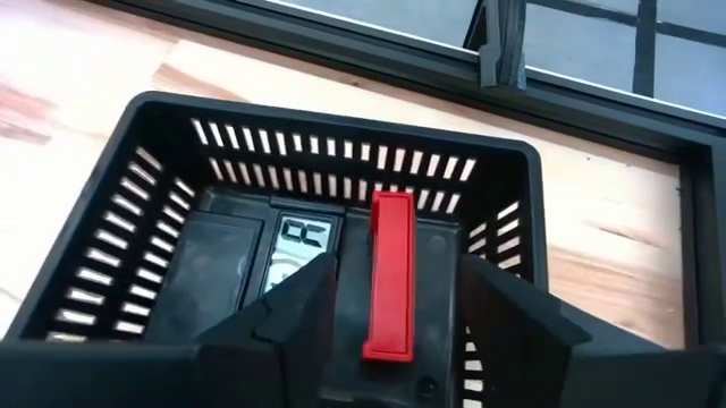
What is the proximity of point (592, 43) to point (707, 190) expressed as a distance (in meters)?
1.559

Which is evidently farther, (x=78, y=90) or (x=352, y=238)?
(x=78, y=90)

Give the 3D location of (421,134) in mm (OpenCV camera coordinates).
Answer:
(22, -27, 138)

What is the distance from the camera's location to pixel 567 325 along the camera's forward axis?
64 millimetres

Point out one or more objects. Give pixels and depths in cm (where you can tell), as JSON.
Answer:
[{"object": "red block", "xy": [390, 272], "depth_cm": 13.7}, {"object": "black mesh tray", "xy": [170, 186]}]

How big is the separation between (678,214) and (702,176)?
0.021 metres

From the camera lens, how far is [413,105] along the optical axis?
211 mm

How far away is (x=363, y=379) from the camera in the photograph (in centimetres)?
14.7

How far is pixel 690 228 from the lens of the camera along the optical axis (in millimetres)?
176

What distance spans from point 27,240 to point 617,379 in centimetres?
23.4

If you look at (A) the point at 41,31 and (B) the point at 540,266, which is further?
(A) the point at 41,31

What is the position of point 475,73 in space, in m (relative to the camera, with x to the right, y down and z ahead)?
(0.062, -0.073, 0.201)

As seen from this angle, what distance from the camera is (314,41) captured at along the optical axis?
0.218 meters

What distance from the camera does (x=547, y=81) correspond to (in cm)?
19.3

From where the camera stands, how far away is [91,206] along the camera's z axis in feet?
0.407

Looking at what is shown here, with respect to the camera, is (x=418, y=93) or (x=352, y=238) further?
(x=418, y=93)

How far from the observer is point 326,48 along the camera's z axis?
0.219 m

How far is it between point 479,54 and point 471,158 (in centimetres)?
8.6
